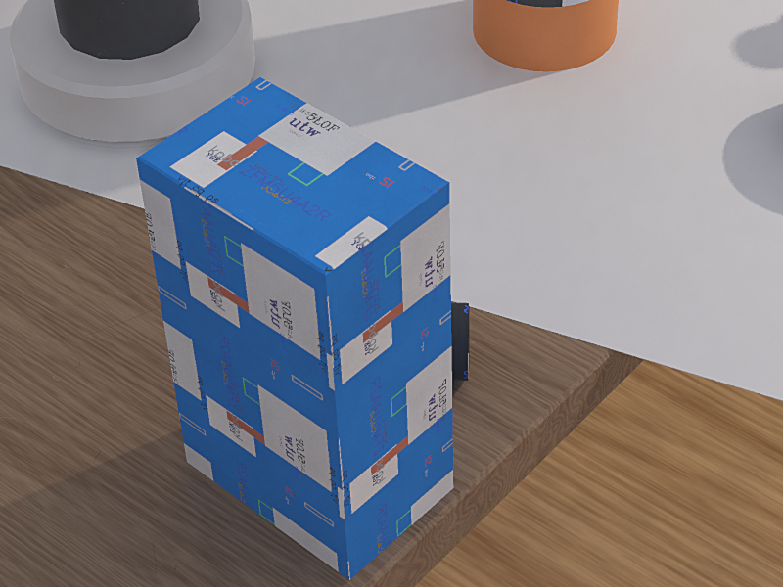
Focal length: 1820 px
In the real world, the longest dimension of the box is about 190 mm.
